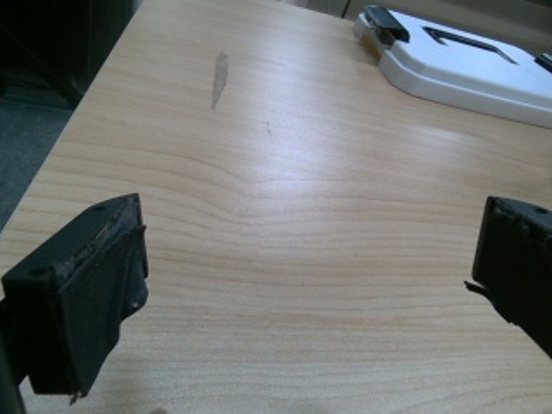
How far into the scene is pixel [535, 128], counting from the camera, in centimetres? roughly 38.7 centimetres
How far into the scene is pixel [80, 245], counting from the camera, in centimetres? roughly 6.7 centimetres
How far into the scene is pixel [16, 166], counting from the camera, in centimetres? roughly 118.1 centimetres
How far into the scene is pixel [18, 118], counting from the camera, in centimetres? roughly 134.4 centimetres
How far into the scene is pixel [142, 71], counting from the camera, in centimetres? roughly 25.3 centimetres
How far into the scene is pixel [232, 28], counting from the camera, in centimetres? roughly 36.2 centimetres
